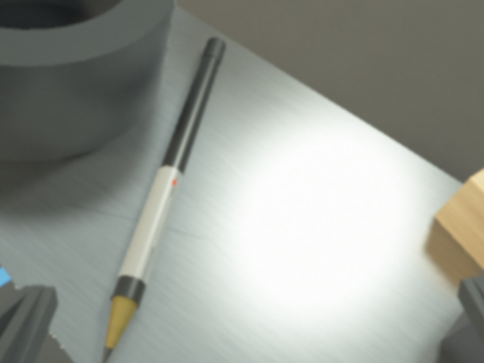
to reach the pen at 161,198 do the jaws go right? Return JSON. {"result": false}
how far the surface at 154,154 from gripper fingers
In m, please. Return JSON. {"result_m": 0.101}
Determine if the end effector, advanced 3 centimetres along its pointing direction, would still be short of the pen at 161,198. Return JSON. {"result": true}
